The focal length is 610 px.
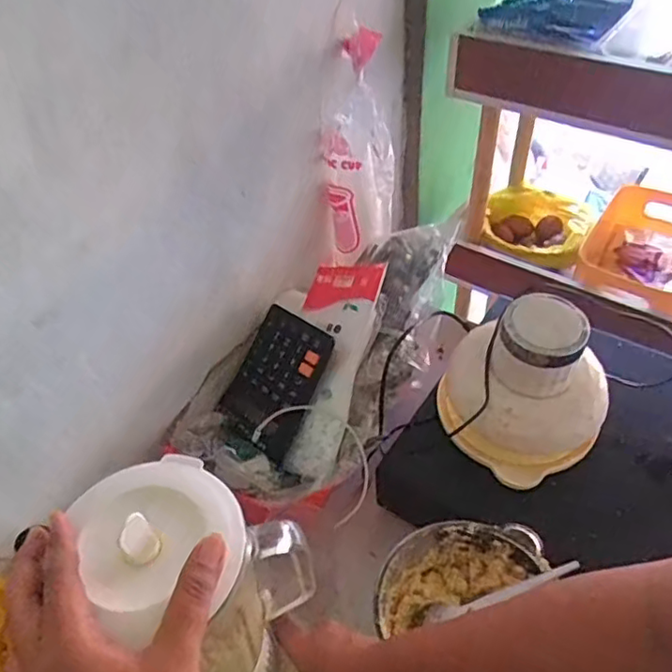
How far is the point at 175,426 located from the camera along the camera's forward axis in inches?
27.98

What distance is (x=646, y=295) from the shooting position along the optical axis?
842 mm

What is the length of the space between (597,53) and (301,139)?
0.358 m

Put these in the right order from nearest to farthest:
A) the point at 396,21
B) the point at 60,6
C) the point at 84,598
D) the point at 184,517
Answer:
1. the point at 84,598
2. the point at 184,517
3. the point at 60,6
4. the point at 396,21

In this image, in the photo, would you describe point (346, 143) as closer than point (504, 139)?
Yes

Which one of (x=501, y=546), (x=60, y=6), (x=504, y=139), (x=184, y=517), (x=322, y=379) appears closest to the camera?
(x=184, y=517)

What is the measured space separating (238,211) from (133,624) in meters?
0.470

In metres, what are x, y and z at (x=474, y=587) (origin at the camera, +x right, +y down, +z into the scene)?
(0.139, 0.251, 0.606)

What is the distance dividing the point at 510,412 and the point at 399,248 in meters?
0.253

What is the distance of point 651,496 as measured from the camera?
2.235 feet

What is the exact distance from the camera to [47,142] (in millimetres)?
457

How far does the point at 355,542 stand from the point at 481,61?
2.089ft

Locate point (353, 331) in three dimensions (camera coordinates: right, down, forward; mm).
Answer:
(20, -5, 715)

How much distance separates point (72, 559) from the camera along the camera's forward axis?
33.7cm

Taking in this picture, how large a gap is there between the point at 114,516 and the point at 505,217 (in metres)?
0.879

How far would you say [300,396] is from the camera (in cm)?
70.4

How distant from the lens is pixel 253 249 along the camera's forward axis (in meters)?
0.733

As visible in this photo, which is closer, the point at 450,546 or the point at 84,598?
the point at 84,598

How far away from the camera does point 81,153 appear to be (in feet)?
1.588

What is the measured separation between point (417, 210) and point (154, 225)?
0.637 metres

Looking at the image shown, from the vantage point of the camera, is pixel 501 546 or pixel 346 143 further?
pixel 346 143

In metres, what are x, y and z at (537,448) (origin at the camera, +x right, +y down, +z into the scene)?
(0.211, 0.118, 0.636)

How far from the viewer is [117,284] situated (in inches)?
22.57
